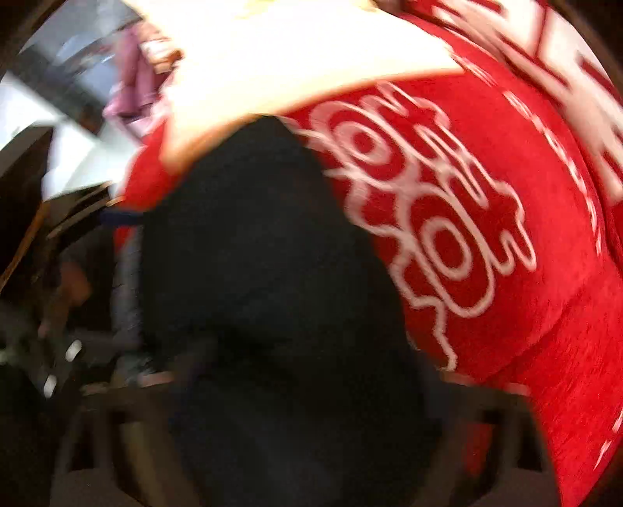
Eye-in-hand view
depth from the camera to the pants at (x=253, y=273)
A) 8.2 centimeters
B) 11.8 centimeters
B
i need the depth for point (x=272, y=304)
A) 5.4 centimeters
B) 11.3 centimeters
B
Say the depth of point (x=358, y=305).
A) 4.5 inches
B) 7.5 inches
A
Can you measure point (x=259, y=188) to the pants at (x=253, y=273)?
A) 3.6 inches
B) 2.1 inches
B
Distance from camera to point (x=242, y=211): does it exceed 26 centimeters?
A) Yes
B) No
B
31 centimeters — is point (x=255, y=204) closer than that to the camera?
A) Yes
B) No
A
